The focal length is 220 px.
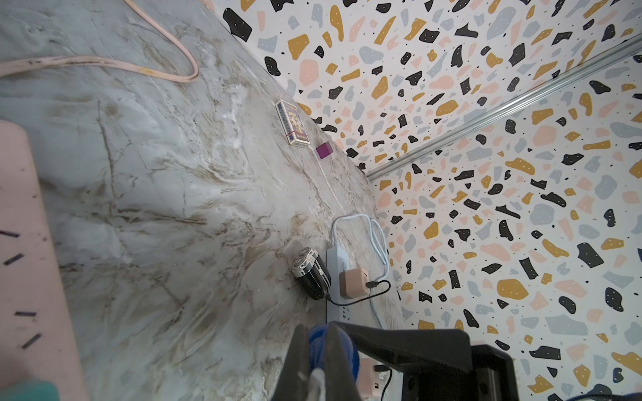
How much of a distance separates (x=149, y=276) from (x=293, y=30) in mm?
502

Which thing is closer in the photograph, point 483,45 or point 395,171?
point 483,45

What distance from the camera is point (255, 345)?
251mm

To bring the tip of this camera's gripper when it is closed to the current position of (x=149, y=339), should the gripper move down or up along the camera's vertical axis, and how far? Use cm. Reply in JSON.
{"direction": "down", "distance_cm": 4.6}

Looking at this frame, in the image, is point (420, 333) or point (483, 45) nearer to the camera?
point (420, 333)

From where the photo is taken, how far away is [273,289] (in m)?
0.300

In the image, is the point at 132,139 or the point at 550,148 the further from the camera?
the point at 550,148

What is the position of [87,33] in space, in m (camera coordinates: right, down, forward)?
(-0.217, -0.156, 0.213)

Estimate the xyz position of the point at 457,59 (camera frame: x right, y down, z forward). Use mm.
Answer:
(364, -361, 582)

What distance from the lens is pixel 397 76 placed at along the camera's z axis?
1.960ft

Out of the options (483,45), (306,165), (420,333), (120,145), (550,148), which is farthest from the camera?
(550,148)

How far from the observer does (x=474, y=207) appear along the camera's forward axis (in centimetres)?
73.1

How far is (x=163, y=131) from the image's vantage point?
0.802ft

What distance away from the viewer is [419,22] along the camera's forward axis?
0.495m

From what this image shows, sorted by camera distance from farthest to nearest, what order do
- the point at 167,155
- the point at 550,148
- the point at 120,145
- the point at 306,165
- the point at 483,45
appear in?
the point at 550,148 → the point at 483,45 → the point at 306,165 → the point at 167,155 → the point at 120,145

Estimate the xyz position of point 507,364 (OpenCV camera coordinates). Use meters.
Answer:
(0.109, 0.083, 0.128)

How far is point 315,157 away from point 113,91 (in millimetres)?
390

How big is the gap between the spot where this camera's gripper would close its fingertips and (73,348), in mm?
142

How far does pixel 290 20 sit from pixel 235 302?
50.3 cm

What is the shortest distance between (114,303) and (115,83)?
0.633ft

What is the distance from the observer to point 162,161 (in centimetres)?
23.3

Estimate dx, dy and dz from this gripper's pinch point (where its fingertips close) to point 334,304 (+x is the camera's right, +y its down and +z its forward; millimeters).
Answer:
(28, 96, 271)

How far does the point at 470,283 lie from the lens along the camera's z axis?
68.1 centimetres

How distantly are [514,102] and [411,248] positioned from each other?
0.543 metres

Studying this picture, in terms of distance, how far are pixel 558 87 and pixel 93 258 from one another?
1097 millimetres

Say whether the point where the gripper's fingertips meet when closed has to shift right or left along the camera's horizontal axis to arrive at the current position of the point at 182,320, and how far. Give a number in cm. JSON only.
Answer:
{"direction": "left", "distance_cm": 12.0}

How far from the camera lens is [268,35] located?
0.475 meters
